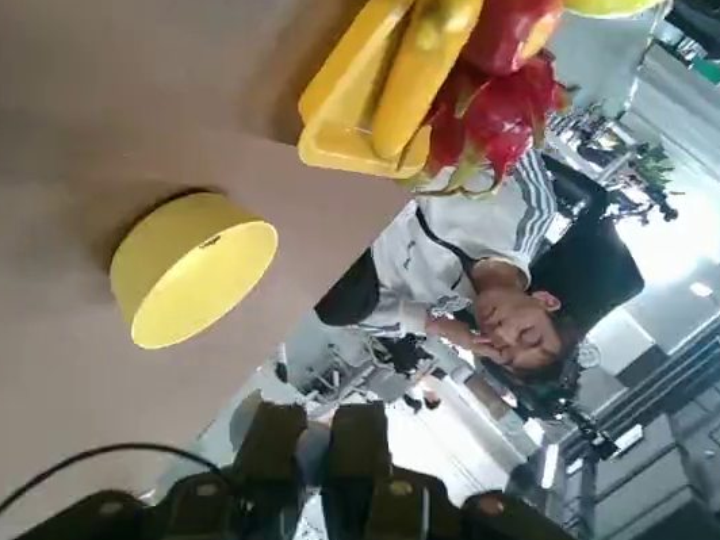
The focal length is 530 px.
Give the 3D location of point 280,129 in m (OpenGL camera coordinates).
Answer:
(-0.056, 0.099, -0.365)

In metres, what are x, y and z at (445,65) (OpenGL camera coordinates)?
(0.059, 0.142, -0.361)

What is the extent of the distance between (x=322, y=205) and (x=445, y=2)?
269 mm

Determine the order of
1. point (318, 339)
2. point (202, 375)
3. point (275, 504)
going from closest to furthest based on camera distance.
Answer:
1. point (275, 504)
2. point (202, 375)
3. point (318, 339)

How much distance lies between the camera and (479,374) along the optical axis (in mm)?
2299

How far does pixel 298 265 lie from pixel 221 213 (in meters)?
0.275

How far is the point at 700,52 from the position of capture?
205.26 inches

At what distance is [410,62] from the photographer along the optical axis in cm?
36.5

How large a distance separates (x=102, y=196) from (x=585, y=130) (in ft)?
20.288

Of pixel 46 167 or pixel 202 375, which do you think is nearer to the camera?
pixel 46 167

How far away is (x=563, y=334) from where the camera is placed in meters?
1.008

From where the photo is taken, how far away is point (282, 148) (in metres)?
0.384

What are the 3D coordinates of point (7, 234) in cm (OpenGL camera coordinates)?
(-17.8, 1.8, -25.9)

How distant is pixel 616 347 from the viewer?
242.80 inches

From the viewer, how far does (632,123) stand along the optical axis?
18.960ft

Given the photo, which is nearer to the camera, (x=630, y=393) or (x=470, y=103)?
(x=470, y=103)

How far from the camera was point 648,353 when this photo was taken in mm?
6062

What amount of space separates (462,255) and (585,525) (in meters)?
5.893

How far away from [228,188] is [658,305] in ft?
21.358

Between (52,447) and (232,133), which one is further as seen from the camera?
(52,447)

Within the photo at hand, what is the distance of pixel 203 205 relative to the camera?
1.087ft

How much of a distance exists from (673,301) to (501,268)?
5708 mm

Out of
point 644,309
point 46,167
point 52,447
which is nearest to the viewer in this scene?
point 46,167
